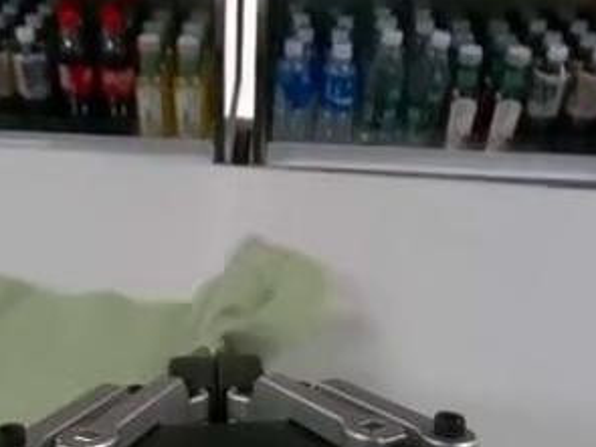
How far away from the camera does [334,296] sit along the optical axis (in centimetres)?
31.2

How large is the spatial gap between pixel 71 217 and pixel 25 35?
95.1 cm

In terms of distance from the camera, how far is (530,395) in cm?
27.5

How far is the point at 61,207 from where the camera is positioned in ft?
1.152

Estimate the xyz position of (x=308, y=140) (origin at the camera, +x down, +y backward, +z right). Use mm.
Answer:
(-151, -1250, 15)

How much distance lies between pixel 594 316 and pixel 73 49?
1061mm

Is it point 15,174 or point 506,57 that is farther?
point 506,57

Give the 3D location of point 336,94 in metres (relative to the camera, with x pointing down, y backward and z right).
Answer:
(-0.225, -1.200, 0.063)

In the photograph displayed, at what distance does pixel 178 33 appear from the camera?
1259mm

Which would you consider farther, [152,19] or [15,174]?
[152,19]

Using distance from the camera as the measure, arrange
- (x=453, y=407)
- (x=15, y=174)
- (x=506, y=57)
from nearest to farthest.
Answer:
(x=453, y=407) → (x=15, y=174) → (x=506, y=57)

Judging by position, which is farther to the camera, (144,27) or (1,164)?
(144,27)

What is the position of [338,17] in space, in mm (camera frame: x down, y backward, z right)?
(-383, -1287, 71)

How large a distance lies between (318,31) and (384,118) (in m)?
0.209

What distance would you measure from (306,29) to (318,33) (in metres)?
0.035

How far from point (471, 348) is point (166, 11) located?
1.140 m

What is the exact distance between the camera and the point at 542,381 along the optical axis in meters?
0.282

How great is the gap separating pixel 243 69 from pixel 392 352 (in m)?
0.867

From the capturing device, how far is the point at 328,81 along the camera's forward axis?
1.188m

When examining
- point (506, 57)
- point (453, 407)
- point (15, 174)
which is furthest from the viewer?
point (506, 57)

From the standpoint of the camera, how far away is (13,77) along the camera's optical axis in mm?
1187

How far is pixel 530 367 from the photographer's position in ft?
0.943

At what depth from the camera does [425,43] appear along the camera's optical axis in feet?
3.865
